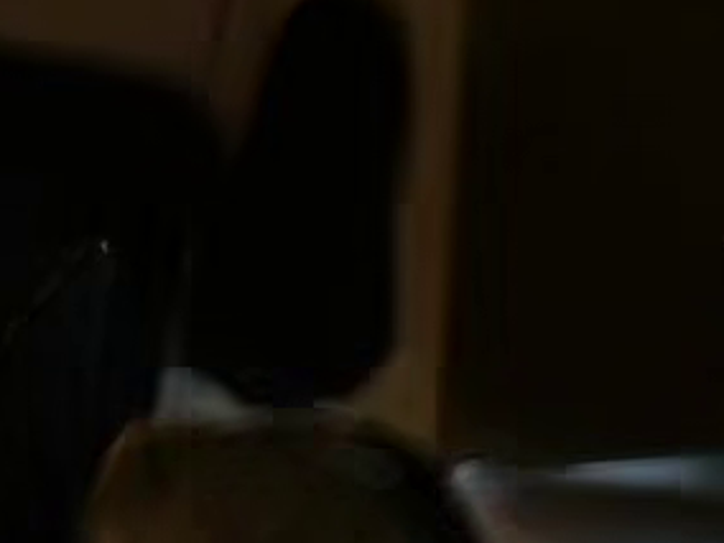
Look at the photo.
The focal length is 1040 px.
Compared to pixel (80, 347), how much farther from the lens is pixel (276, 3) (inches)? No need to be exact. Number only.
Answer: 17
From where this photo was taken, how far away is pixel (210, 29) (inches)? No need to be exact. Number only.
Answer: 21
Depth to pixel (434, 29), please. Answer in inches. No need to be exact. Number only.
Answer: 22
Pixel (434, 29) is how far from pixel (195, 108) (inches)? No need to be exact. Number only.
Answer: 5
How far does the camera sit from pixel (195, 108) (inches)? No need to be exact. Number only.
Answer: 20
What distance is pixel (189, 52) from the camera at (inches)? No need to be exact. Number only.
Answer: 20
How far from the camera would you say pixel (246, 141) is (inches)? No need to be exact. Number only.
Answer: 20
